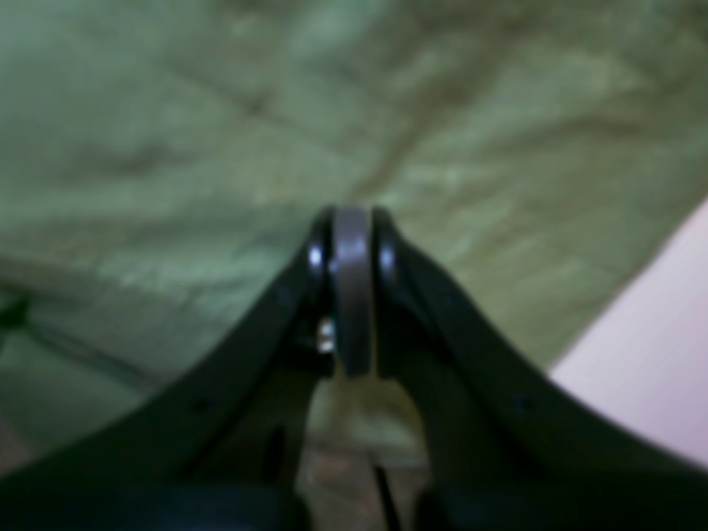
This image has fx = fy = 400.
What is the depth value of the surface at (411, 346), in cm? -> Somewhere near 8.7 cm.
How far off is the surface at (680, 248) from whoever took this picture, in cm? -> About 14.1 cm.
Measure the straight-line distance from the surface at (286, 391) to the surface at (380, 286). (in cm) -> 3.1 cm or so.
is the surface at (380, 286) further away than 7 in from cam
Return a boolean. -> false
